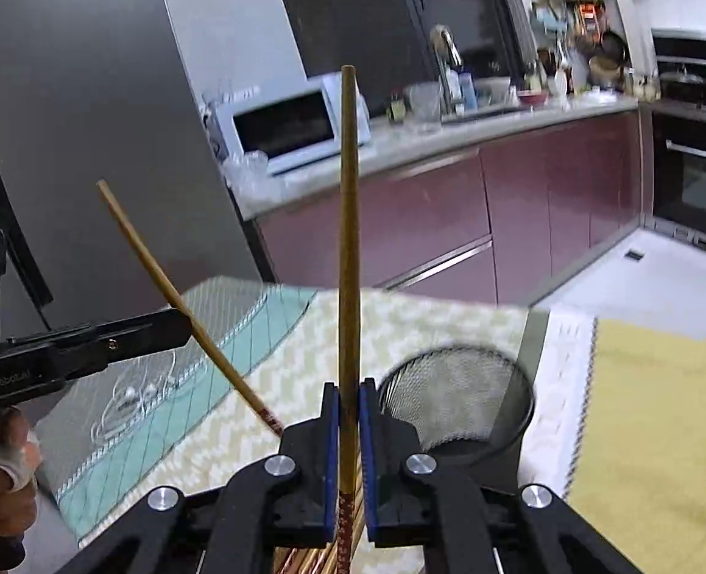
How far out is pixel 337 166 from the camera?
3.174 feet

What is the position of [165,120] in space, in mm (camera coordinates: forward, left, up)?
(638, 375, 340)

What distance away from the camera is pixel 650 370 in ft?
0.831

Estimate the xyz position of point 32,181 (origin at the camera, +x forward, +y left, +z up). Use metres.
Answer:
(0.537, 0.655, 0.226)

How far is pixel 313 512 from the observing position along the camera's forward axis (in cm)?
7.0

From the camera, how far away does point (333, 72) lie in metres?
1.431

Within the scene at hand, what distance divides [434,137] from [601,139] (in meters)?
1.028

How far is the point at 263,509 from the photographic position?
0.066 metres

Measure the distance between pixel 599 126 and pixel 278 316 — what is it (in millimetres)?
1718

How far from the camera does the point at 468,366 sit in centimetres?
22.3

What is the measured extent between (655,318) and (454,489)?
1673 mm

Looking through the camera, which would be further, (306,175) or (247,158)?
(306,175)

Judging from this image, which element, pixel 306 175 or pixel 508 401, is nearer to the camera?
pixel 508 401

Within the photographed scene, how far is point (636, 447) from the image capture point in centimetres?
20.3

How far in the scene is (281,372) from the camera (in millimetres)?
407

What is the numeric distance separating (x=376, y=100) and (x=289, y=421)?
158.4 centimetres

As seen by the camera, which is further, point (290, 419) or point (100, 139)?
point (100, 139)

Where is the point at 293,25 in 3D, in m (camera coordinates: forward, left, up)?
(1.275, 0.238, 1.097)

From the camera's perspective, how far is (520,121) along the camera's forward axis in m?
1.125

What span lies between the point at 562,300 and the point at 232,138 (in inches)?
56.92

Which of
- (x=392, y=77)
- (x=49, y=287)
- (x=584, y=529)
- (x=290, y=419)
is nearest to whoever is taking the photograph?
(x=584, y=529)

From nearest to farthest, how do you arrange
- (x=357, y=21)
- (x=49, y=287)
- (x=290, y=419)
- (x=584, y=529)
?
(x=584, y=529)
(x=290, y=419)
(x=49, y=287)
(x=357, y=21)

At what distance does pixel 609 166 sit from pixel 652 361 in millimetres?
1721
